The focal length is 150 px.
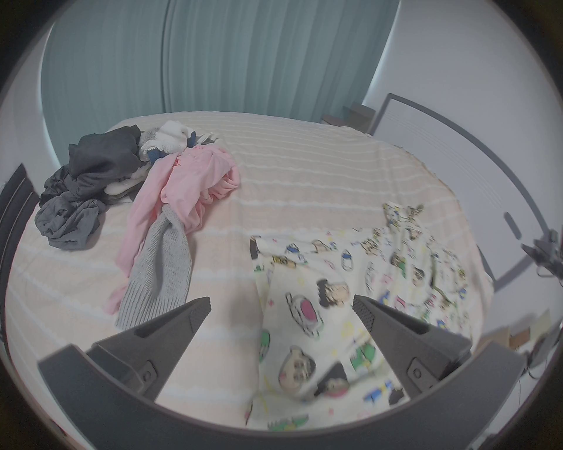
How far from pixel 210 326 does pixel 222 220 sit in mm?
172

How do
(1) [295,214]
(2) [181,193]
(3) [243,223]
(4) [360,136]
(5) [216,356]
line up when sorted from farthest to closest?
(4) [360,136], (1) [295,214], (3) [243,223], (2) [181,193], (5) [216,356]

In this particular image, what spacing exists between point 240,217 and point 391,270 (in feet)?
1.010

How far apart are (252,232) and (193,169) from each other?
14.4 centimetres

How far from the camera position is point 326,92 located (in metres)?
1.084

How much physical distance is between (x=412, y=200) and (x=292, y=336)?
619 mm

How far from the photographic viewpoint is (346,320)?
0.603 feet

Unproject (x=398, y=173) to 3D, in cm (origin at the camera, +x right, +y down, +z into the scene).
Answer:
(52.6, -22.9, 55.7)

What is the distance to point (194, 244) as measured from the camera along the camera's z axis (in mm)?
222

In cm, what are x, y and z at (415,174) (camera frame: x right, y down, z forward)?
(61.8, -23.3, 53.5)

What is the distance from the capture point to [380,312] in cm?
6.2

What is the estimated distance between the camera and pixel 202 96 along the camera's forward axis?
86.0 centimetres

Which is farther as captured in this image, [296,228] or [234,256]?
[296,228]

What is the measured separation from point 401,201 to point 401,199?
1.4 cm

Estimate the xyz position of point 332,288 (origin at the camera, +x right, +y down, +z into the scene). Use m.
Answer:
(0.077, 0.096, 0.213)

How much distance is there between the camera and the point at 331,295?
8.12 inches

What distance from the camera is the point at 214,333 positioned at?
0.499ft

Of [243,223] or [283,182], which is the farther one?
[283,182]

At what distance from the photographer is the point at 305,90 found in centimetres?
100.0

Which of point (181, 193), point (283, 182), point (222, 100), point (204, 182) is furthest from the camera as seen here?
point (222, 100)

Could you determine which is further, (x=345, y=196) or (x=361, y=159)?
(x=361, y=159)

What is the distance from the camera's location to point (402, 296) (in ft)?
0.697

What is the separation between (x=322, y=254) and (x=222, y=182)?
222mm
